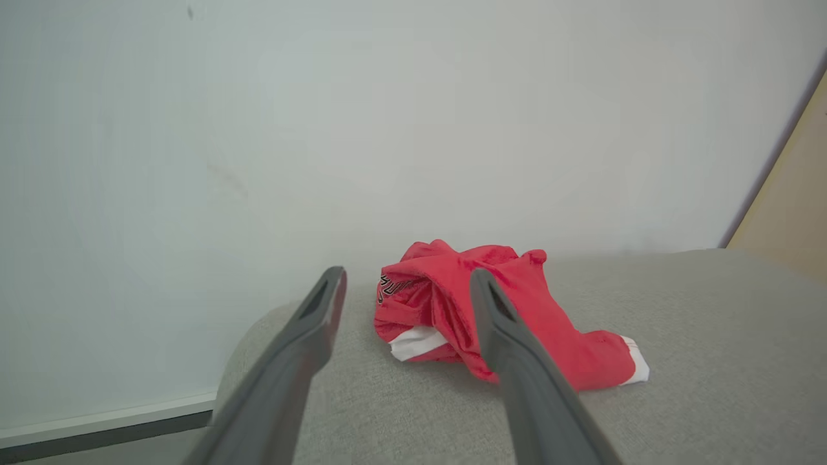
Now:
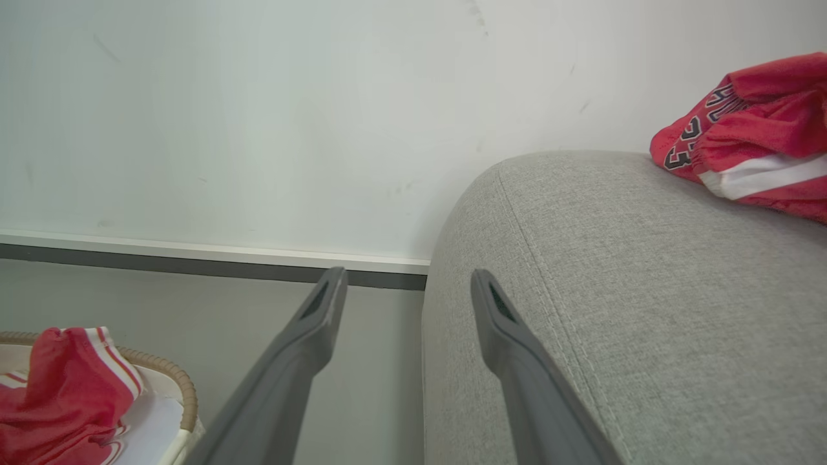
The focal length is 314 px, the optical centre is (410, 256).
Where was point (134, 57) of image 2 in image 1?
out of view
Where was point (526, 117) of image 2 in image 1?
[306, 252]
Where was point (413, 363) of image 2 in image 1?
out of view
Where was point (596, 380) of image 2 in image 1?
out of view
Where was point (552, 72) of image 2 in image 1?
[317, 217]
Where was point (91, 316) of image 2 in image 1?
out of view
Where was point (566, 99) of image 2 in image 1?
[337, 234]
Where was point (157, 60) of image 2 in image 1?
out of view
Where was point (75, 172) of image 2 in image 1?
out of view
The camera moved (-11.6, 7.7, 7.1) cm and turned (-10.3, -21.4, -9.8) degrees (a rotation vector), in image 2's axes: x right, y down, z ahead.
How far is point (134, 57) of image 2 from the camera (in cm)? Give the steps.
Match in image 1: out of view, so can't triangulate
Depth ≈ 35.6 cm
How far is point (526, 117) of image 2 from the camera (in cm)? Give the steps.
Match in image 1: (306, 252)
Lens distortion: small
Corrected for the turn = (306, 252) rotated by (10.3, 21.4, 9.8) degrees = (433, 189)
Parallax in x = 433 - 526 = -93 px
Pixels from centre = 433 - 410 = 23 px
Depth = (focal length · move right - pixels from centre · move ahead) / parallax = (314 · (-11.6) - 23 · 7.1) / (-93) = (-3642.4 - 163.3) / (-93) = -3805.7 / (-93) = 40.9 cm
